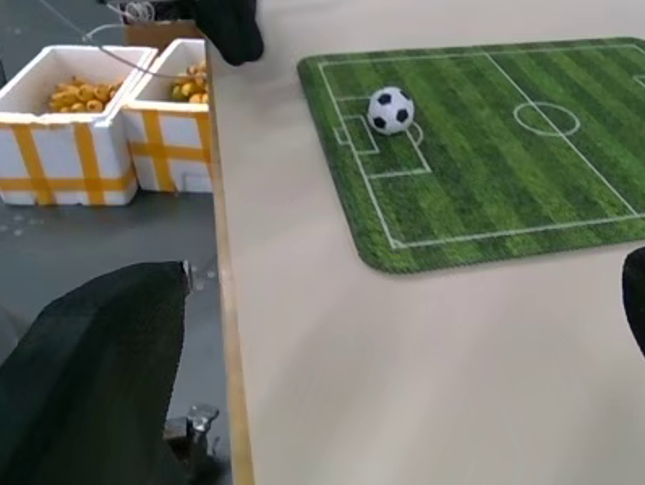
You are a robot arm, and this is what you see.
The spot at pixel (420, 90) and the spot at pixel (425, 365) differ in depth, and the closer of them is the spot at pixel (425, 365).
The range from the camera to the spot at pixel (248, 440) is 0.176 m.
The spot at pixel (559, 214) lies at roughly 0.247 m from the camera.
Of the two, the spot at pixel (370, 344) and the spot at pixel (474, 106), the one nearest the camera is the spot at pixel (370, 344).
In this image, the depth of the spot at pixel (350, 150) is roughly 0.292 m.
